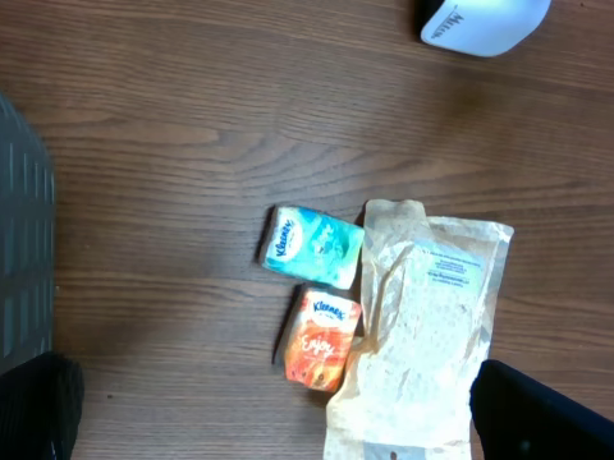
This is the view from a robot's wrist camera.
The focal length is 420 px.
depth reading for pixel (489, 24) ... 354 millimetres
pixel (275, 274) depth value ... 350 millimetres
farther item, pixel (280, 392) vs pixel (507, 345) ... pixel (507, 345)
